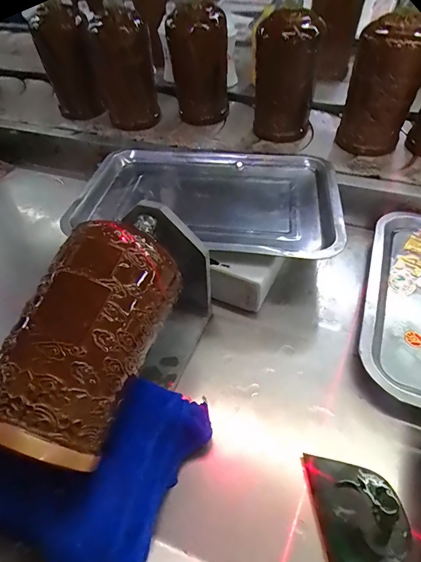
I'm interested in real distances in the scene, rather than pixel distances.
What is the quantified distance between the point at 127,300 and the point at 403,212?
1.240ft

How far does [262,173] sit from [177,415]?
12.89 inches

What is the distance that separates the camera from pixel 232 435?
284 millimetres

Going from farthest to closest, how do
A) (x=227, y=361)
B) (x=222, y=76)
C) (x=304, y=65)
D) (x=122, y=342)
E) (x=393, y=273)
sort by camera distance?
(x=222, y=76) → (x=304, y=65) → (x=393, y=273) → (x=227, y=361) → (x=122, y=342)

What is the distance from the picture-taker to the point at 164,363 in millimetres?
316

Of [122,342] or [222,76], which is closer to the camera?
[122,342]

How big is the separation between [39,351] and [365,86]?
0.502 m

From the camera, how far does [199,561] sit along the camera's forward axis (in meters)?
0.226

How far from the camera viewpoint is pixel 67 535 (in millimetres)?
199

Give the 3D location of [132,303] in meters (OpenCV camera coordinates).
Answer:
(-0.050, 0.014, 0.221)

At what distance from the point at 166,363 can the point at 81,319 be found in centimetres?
12.8

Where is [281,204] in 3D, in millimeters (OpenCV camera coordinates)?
(87, -94, 419)

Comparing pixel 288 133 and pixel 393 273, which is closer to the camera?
pixel 393 273

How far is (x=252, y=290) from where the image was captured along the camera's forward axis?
340 mm

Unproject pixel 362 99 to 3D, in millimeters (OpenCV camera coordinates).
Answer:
(210, -250, 474)

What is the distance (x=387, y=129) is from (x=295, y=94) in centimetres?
13.6

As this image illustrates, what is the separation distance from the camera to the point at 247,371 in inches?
12.73

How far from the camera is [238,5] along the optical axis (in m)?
1.031

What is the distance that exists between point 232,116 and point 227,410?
19.03 inches

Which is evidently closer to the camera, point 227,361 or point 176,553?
point 176,553

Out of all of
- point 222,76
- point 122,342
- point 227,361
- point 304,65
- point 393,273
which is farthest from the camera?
point 222,76

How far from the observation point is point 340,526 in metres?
0.234

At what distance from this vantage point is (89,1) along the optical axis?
56.8 cm
